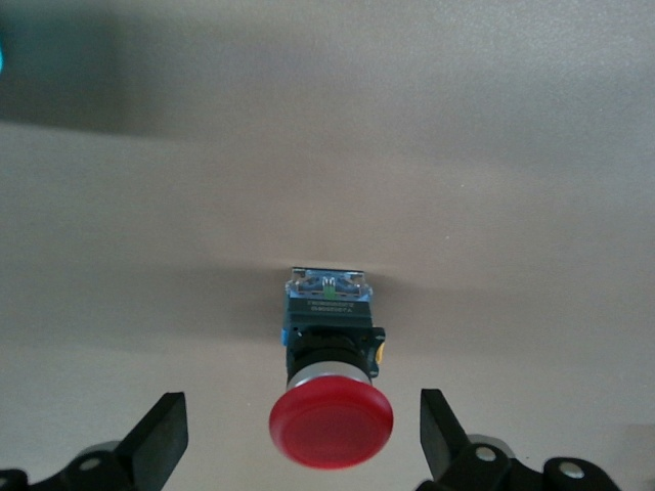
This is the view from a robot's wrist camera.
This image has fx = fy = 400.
Are my finger tips less than 2.5in off from the red button?
yep
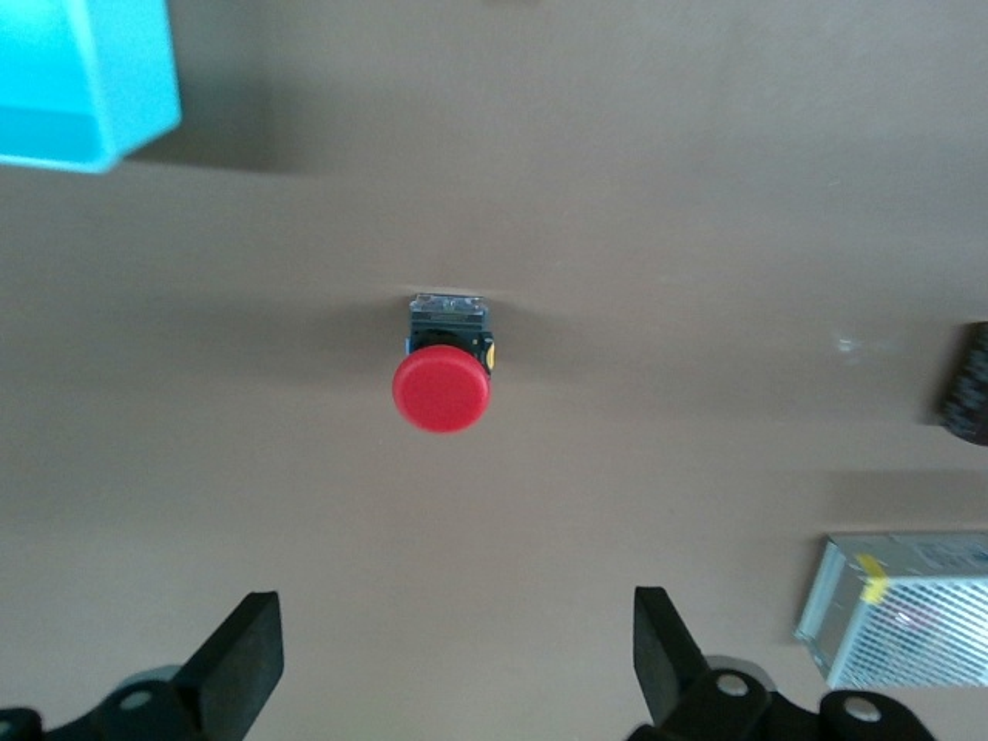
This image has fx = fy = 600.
Are my finger tips less than 2in off from the red button?
nope
